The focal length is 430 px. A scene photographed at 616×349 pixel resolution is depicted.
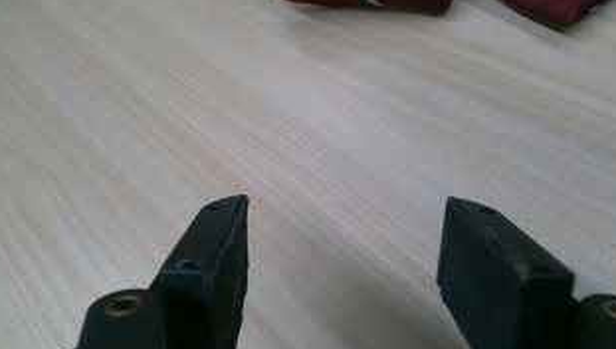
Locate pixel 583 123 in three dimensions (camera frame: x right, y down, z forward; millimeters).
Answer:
(86, -16, 136)

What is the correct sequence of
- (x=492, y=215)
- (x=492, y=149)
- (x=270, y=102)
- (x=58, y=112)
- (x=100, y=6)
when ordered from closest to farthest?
(x=492, y=215) < (x=492, y=149) < (x=270, y=102) < (x=58, y=112) < (x=100, y=6)

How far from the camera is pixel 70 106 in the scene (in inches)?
7.56

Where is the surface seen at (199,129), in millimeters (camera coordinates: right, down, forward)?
(-43, -17, 169)

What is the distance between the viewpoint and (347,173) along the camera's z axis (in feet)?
0.480

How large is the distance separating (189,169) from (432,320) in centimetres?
10.0

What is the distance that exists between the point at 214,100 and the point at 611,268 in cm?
14.4

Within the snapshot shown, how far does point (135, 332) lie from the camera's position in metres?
0.059

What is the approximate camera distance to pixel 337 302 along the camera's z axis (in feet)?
0.418

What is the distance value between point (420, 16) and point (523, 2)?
36 millimetres

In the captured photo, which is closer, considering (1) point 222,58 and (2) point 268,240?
(2) point 268,240

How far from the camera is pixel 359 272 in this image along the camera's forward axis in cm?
13.0

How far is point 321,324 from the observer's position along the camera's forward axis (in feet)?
0.412

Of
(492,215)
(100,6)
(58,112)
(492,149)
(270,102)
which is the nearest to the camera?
(492,215)

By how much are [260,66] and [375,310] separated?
0.106 metres

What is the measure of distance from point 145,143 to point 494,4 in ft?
0.473

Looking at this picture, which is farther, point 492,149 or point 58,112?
point 58,112

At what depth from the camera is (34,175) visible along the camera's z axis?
0.585ft

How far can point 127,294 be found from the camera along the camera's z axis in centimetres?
6.8

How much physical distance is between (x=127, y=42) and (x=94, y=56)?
0.057 feet

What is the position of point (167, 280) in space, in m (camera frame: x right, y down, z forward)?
(-0.022, 0.017, 0.068)

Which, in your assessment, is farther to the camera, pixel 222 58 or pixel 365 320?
pixel 222 58

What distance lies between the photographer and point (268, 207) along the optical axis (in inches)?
5.80
